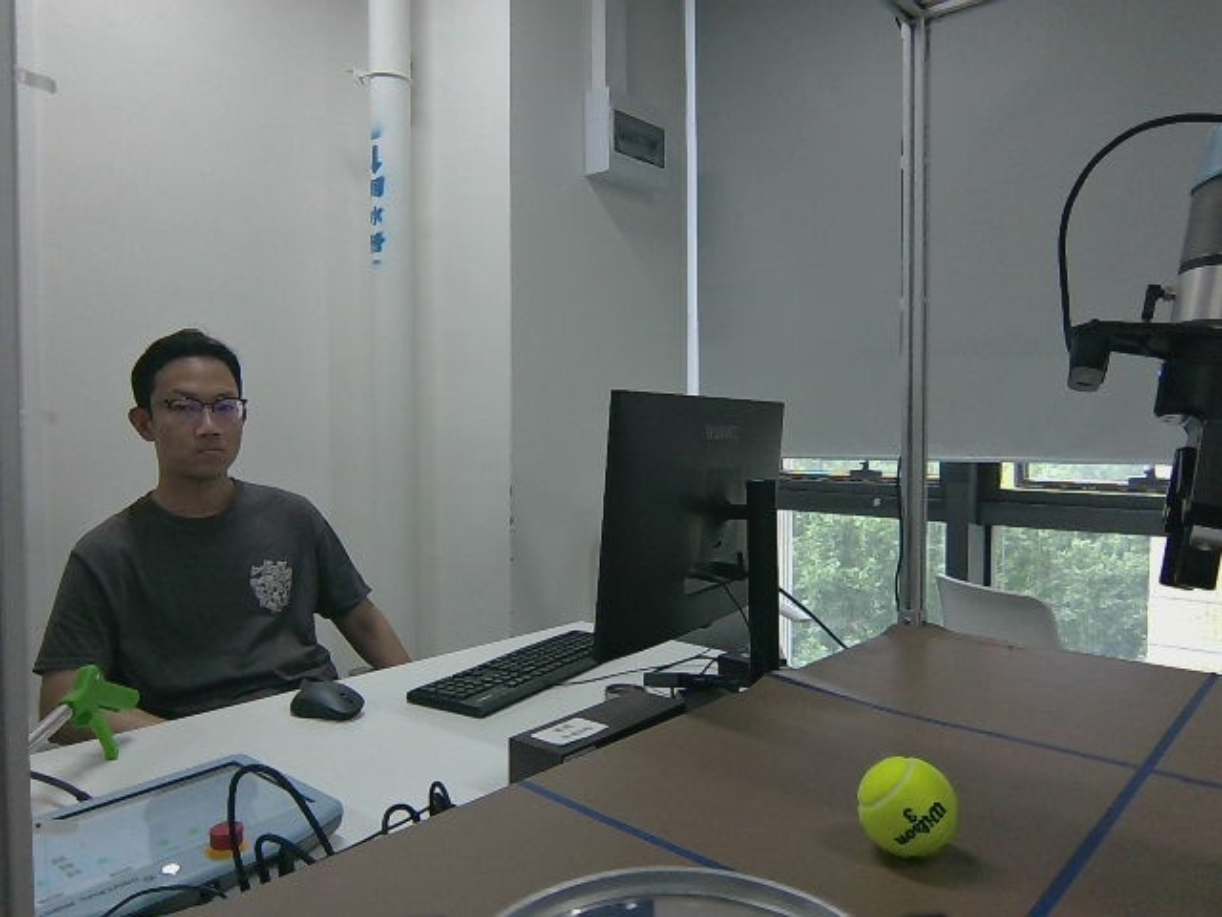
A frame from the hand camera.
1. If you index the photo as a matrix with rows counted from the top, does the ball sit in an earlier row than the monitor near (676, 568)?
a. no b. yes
a
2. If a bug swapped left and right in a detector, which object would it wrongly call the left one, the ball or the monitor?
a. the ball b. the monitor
a
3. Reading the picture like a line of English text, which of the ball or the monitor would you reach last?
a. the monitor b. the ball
b
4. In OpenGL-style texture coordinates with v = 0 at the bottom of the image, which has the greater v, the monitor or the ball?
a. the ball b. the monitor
b
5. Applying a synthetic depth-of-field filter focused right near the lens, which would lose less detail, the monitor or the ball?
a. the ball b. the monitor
a
